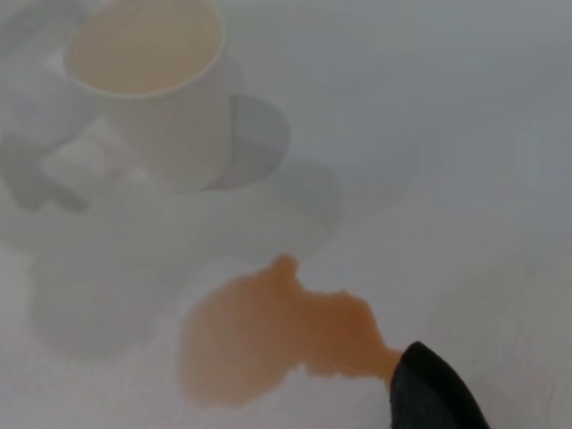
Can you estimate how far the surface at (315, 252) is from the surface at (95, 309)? Approximately 11.5 cm.
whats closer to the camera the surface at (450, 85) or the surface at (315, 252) The surface at (315, 252).
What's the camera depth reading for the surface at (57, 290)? Approximately 28.2 cm.
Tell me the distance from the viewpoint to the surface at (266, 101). Approximately 34.7 cm.
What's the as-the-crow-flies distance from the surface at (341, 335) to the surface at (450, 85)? Approximately 18.0 cm.
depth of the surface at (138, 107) Approximately 23.5 cm.
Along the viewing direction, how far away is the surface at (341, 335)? Approximately 25.6 cm.
